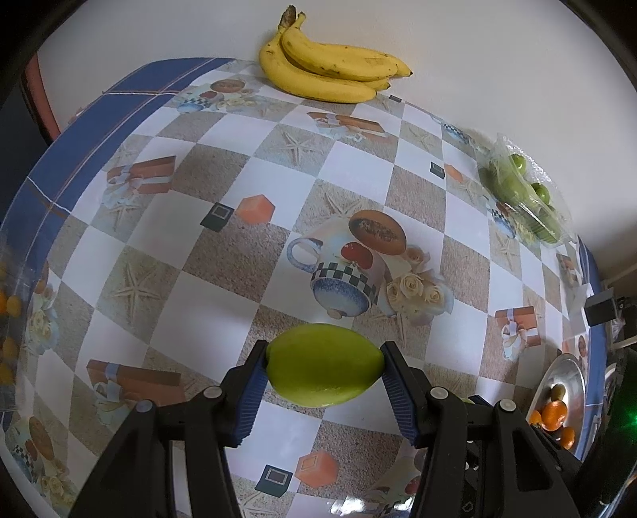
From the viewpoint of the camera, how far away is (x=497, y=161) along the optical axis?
0.793ft

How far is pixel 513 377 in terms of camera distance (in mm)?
181

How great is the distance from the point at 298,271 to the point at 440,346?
127 mm

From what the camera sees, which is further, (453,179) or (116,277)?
(453,179)

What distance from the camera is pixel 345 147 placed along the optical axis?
0.739 feet

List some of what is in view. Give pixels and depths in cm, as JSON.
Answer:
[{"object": "patterned tablecloth", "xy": [223, 179], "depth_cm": 18.8}, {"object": "green oval fruit", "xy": [325, 365], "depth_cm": 9.2}]

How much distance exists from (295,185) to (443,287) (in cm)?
15.6

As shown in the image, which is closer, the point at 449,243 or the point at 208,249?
the point at 208,249

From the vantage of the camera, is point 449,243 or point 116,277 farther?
point 449,243

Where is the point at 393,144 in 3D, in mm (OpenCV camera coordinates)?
(83, -157, 244)

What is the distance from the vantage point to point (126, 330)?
0.134 m

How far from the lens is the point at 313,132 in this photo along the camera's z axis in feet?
0.739

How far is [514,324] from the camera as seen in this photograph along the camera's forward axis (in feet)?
0.655

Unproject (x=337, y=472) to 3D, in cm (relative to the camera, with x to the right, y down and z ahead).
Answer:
(1.0, 13.3, 13.1)

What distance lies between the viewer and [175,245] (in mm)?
162

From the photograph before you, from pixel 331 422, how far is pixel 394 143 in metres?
0.286

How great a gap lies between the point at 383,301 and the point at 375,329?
0.075 feet

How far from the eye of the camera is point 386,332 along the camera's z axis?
0.173 metres
